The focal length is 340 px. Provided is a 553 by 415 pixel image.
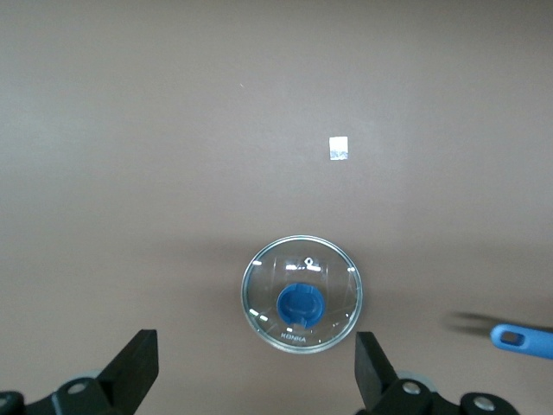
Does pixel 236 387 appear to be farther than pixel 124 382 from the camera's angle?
Yes

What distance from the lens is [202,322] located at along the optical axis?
0.492m

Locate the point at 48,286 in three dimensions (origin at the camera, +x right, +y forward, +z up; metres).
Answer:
(-0.350, 0.504, -0.114)

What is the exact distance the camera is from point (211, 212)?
0.478 metres

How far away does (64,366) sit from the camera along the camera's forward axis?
0.512 m

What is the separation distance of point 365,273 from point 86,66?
49.4 centimetres

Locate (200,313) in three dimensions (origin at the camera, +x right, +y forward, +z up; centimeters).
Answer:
(-11.6, 49.1, -15.0)

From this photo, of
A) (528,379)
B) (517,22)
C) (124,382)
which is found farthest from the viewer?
(528,379)

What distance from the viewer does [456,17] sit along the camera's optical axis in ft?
1.430

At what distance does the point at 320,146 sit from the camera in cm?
46.1

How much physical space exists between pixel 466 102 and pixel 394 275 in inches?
9.92

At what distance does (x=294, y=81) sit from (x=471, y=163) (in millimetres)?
264

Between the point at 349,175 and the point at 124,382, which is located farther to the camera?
the point at 349,175

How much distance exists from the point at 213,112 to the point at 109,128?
0.155m

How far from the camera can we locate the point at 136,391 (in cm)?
12.7

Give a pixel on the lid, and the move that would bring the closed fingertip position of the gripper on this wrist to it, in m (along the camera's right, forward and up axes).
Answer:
(269, 303), offset (-0.004, 0.317, -0.070)

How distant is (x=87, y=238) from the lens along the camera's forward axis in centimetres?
49.4

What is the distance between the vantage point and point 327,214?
467mm
